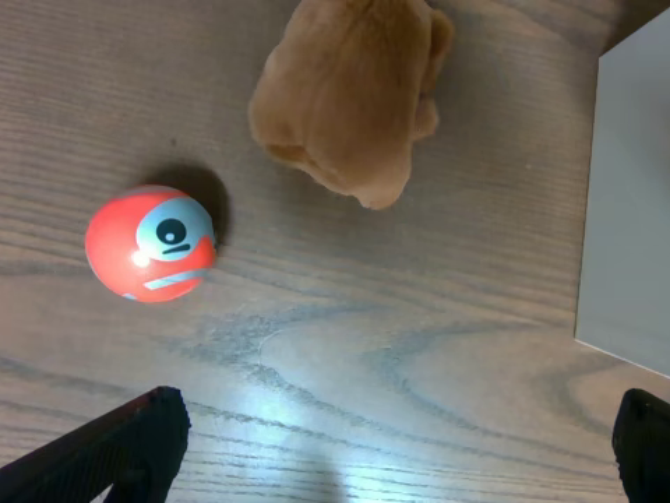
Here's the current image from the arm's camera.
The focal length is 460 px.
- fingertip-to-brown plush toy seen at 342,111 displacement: left: 2.3 centimeters; up: 4.0 centimeters; forward: 13.6 centimeters
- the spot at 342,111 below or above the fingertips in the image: above
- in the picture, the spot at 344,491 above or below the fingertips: below
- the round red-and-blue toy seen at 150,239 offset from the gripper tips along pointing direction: 11.7 centimeters
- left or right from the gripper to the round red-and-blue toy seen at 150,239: left
